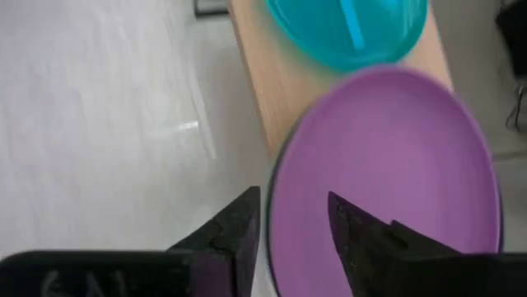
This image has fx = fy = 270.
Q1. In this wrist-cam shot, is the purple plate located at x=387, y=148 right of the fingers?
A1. yes

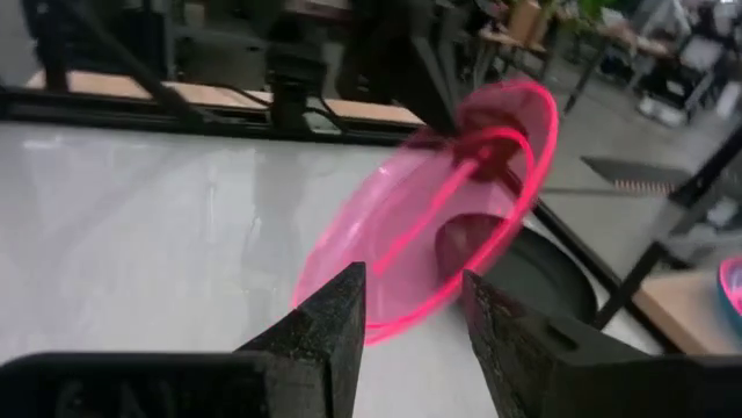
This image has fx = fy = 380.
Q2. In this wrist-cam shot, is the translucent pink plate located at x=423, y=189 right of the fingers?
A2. yes

